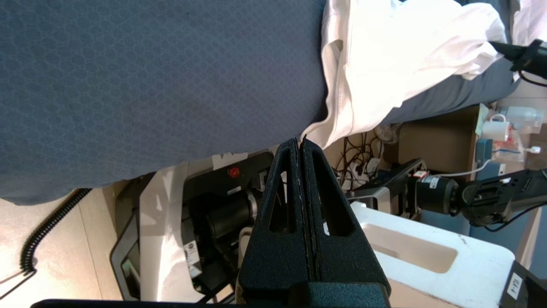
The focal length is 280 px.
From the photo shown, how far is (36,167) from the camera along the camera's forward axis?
0.617ft

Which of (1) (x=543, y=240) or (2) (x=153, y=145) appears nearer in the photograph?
(2) (x=153, y=145)

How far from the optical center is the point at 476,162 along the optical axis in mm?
1281

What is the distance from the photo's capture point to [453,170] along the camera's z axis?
135.7 centimetres

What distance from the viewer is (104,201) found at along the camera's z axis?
69.4 centimetres

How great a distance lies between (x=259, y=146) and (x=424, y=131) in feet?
4.537

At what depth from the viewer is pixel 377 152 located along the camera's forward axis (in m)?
1.595

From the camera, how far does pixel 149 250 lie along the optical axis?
55.9cm

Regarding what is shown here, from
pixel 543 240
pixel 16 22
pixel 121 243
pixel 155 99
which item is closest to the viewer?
pixel 16 22

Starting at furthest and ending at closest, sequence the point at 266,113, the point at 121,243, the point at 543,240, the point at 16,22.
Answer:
the point at 543,240 → the point at 121,243 → the point at 266,113 → the point at 16,22

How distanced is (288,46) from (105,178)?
0.225 m

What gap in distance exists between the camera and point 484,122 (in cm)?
126.2

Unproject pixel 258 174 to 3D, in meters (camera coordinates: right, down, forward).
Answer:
(-0.037, 0.042, 0.741)

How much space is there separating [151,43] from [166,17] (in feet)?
0.082

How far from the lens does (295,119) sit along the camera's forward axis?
35.5cm

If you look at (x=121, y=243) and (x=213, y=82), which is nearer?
(x=213, y=82)

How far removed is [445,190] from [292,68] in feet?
1.596

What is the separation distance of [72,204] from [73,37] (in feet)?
2.001

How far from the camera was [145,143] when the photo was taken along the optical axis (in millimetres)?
230

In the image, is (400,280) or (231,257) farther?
(231,257)

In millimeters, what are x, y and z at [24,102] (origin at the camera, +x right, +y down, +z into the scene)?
(-151, -34, 168)

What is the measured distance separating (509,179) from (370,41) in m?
0.443

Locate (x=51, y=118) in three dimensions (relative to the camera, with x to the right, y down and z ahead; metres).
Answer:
(-0.144, -0.026, 0.180)
